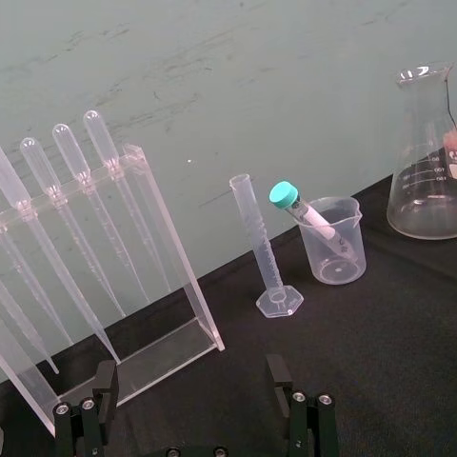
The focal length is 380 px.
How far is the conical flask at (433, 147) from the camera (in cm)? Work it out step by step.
Physical size ≈ 14.3 cm
Endpoints: (433, 64), (433, 239)
Apparent size = 239 - 64 = 175 px
Depth = focal length × physical size / apparent size = 380 × 14.3 / 175 = 31.1 cm
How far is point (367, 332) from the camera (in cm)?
27.0
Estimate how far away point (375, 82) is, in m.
0.691
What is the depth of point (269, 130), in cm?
65.8
